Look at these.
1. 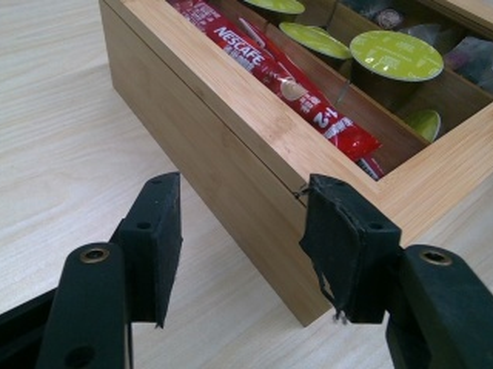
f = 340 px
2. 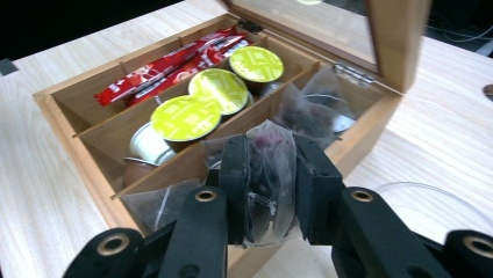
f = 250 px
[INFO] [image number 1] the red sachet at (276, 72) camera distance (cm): 17.6
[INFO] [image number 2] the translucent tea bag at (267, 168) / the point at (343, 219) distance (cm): 2.9
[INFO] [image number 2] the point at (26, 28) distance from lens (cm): 55.1
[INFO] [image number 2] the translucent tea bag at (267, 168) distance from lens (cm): 8.5
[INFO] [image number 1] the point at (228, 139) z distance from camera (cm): 15.9
